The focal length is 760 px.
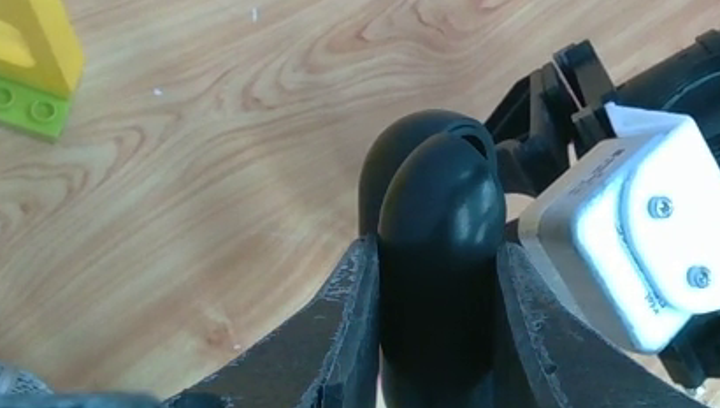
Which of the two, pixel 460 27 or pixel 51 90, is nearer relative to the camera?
pixel 51 90

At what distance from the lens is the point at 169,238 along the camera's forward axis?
1.124 feet

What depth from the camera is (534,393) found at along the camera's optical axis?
0.270 ft

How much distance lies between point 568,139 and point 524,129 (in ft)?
0.17

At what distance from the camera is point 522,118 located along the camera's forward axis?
300mm

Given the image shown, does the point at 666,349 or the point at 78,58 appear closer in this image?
the point at 666,349

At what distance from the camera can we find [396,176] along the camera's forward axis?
136 mm

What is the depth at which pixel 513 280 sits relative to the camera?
0.12 metres

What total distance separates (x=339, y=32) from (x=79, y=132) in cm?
13.8

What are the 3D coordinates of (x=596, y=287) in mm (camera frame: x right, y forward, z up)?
(53, 168, -19)

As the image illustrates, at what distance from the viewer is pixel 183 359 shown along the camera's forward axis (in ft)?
1.10

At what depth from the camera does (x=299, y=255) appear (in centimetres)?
36.5

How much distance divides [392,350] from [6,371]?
0.651 ft

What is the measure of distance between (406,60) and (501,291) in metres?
0.31

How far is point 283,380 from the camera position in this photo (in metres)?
0.08

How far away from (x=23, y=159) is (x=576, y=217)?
246 millimetres

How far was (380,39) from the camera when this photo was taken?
40.9cm

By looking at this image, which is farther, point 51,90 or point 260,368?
point 51,90

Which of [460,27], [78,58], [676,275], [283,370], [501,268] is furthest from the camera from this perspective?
[460,27]

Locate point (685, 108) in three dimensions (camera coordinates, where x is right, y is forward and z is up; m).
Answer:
(0.105, 0.233, 0.031)

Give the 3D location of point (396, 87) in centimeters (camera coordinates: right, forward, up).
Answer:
(2.0, 40.6, 6.3)

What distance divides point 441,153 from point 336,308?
0.04 meters

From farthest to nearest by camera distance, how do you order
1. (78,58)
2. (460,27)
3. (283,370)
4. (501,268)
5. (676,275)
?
1. (460,27)
2. (78,58)
3. (676,275)
4. (501,268)
5. (283,370)
